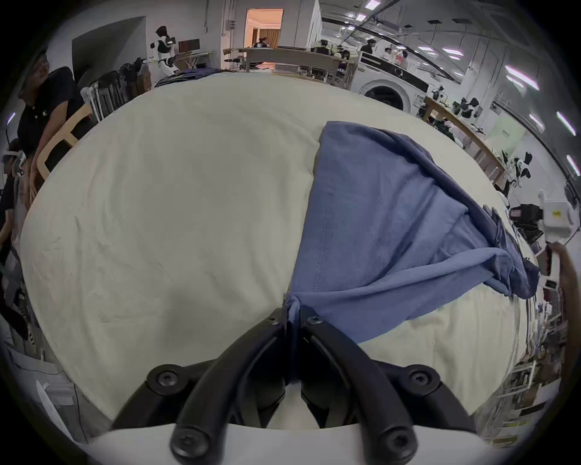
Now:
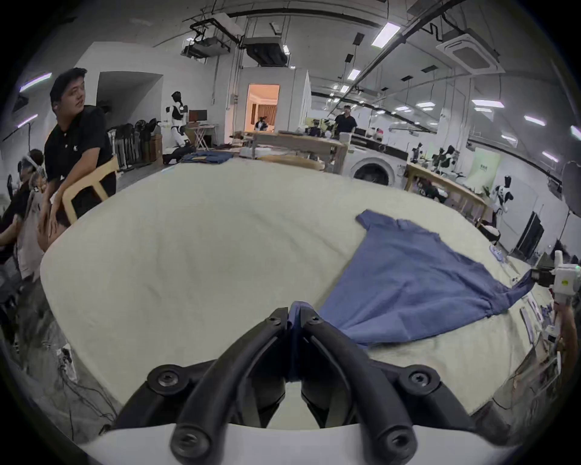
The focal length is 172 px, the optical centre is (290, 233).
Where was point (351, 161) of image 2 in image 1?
[361, 80]
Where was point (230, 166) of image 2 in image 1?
[210, 78]
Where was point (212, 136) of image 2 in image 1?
[207, 63]
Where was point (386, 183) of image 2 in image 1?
[400, 111]
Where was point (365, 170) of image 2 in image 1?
[376, 93]
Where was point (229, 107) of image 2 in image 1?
[225, 33]
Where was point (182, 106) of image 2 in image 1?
[169, 39]
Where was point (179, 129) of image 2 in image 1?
[167, 61]
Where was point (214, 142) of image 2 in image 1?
[210, 69]
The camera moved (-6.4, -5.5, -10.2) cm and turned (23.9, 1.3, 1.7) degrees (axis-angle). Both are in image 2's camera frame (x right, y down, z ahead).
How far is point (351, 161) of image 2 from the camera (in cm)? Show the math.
In image 1: (361, 80)
Lens distortion: too large to triangulate
Estimated depth: about 132.8 cm
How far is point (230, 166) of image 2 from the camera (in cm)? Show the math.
In image 1: (210, 78)
Lens distortion: too large to triangulate
Estimated depth: about 79.3 cm
